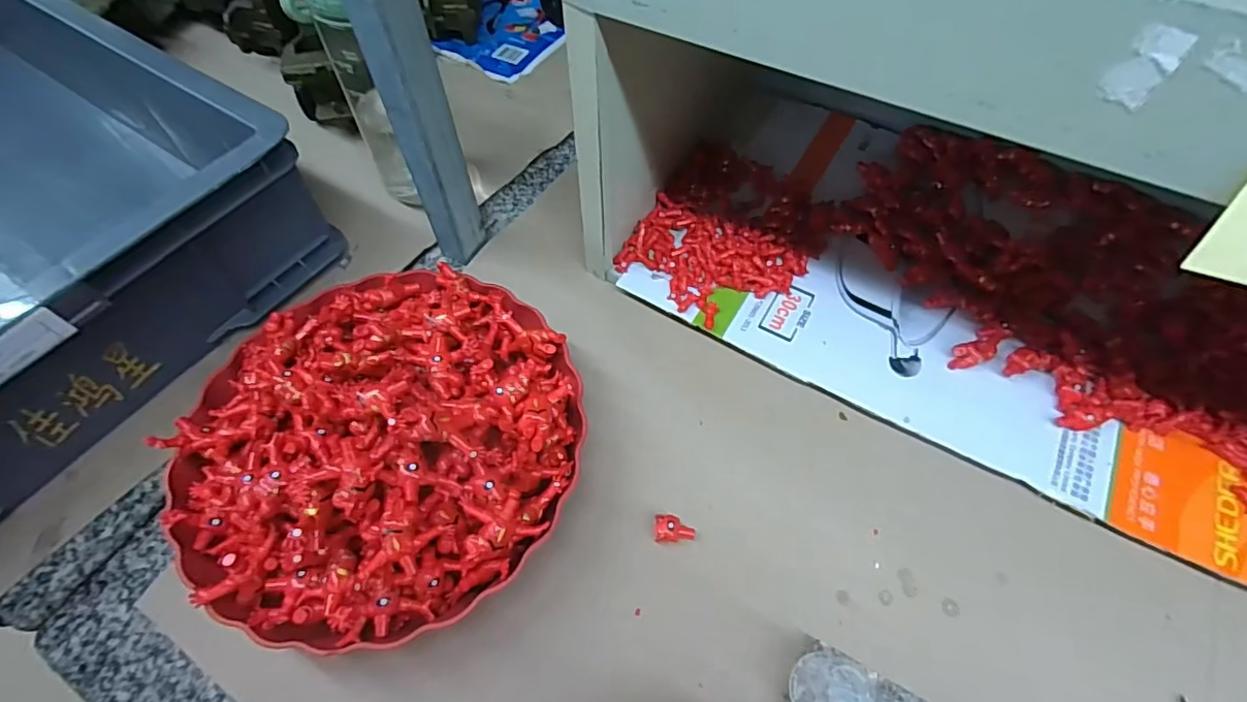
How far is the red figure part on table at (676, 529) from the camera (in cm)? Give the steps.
Edges: (653, 531), (695, 531)
True size ≈ 2.7 cm
Size in the image = 695 - 653 = 42 px
Focal length ≈ 580 px
Depth = focal length × true size / size in the image = 580 × 2.7 / 42 = 37.3 cm
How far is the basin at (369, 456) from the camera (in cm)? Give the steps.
Edges: (150, 440), (584, 440)
True size ≈ 26.8 cm
Size in the image = 584 - 150 = 434 px
Depth = focal length × true size / size in the image = 580 × 26.8 / 434 = 35.8 cm
